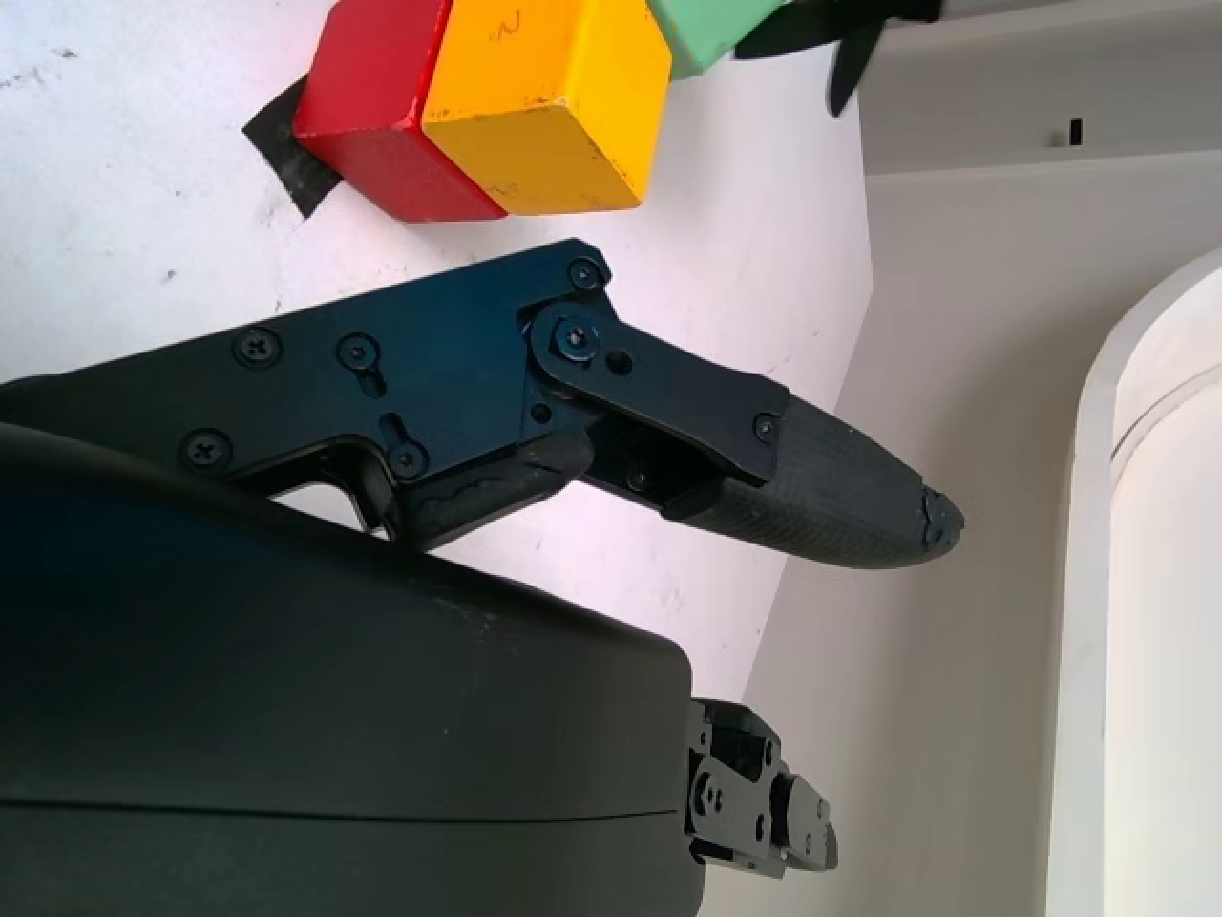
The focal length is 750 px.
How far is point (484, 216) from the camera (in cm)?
24.0
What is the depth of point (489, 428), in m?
0.084
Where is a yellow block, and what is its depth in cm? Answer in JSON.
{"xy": [545, 100], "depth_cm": 17.8}
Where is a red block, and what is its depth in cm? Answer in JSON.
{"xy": [375, 58], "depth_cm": 20.8}
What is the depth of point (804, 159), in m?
0.690
